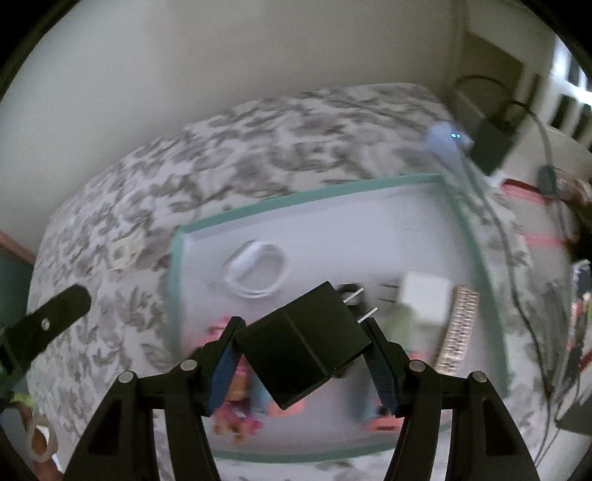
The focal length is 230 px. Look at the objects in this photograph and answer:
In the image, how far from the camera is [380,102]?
0.972ft

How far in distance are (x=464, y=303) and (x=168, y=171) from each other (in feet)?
1.440

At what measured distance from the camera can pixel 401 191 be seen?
0.215 m

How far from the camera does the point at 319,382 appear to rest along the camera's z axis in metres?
0.084

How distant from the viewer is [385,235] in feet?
0.688

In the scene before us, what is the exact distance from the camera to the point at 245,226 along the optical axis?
9.42 inches

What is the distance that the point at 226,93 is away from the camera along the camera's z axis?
354 mm

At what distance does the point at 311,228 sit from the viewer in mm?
225

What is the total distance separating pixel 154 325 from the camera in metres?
0.221

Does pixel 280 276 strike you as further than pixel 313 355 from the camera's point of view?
Yes

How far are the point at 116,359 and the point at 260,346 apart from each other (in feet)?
0.916

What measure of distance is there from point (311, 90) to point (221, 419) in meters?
0.494

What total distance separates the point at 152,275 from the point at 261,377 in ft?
0.774

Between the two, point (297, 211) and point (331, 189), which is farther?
point (297, 211)

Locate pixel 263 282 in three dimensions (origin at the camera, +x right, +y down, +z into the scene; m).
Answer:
(-0.034, 0.020, 0.213)

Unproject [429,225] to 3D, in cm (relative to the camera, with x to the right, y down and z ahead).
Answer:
(13.3, -3.6, 20.5)

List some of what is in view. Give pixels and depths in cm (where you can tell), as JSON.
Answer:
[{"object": "black plug adapter", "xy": [303, 348], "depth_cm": 8.9}, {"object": "coiled white cable", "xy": [256, 273]}, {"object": "tray", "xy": [296, 197], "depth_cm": 21.3}, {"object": "dark box", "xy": [492, 140]}, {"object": "tape roll", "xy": [40, 440]}, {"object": "white cube charger", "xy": [425, 300], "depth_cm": 15.6}]

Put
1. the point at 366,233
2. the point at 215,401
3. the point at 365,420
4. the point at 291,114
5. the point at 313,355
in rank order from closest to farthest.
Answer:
the point at 215,401
the point at 313,355
the point at 365,420
the point at 366,233
the point at 291,114
